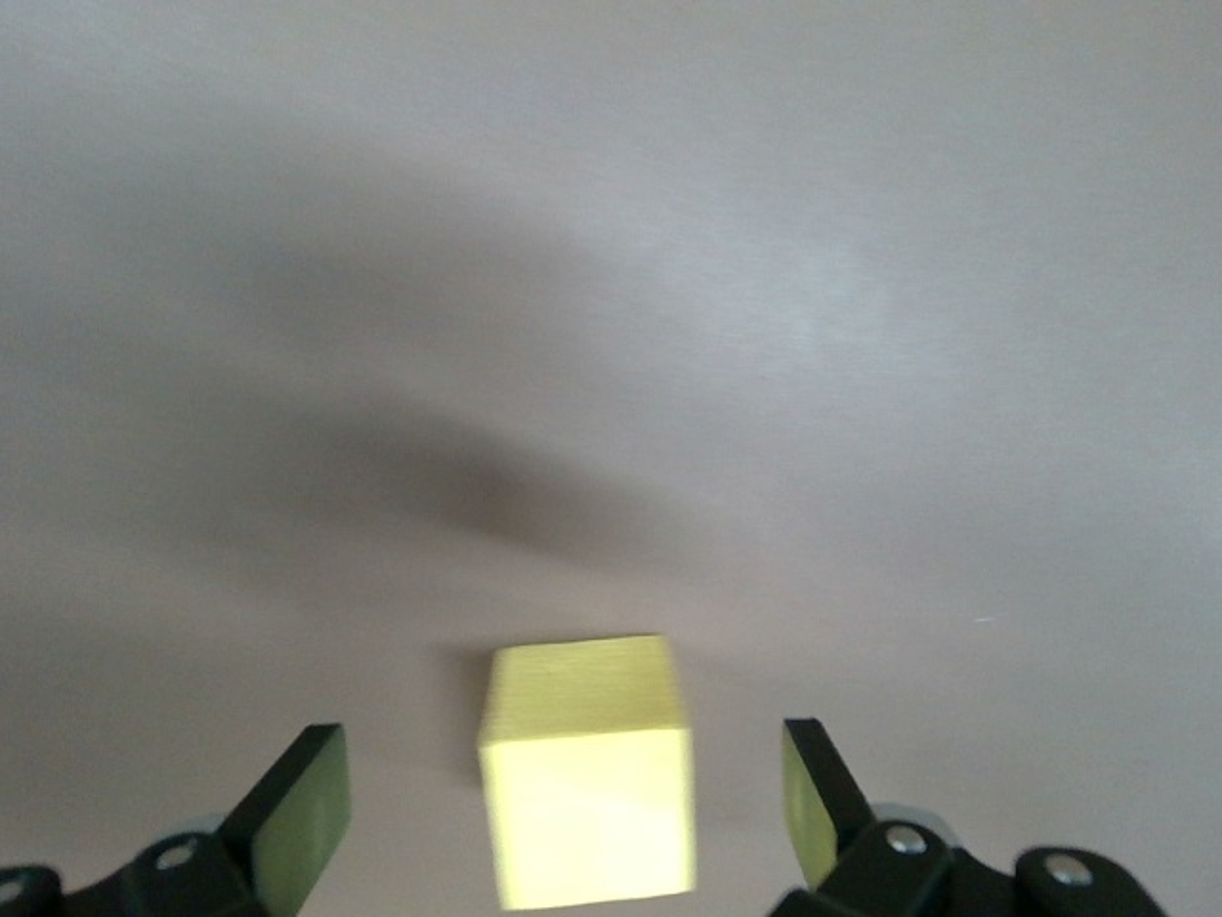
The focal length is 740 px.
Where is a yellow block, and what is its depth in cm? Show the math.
Location: (583, 736)
Edges: (486, 781), (691, 763)
Span in pixels = √((691 - 486)² + (781 - 763)²) = 206 px
Physical span ≈ 6.5 cm
Depth = focal length · physical span / span in pixels = 740 · 6.5 / 206 = 23.3 cm
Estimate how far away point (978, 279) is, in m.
0.245
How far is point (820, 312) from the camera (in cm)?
24.6
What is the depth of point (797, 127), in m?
0.231
